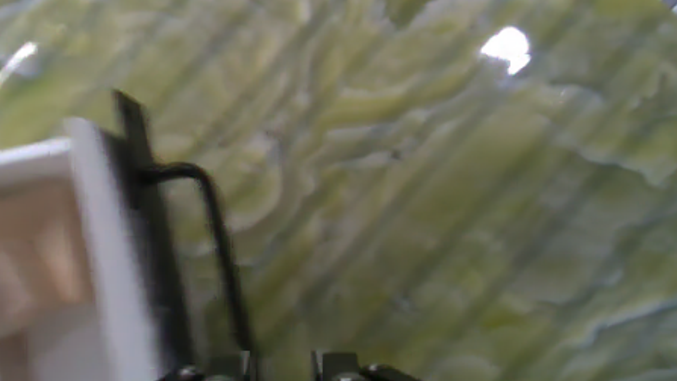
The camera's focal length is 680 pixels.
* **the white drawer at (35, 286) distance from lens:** 28 cm
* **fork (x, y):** no fork in view
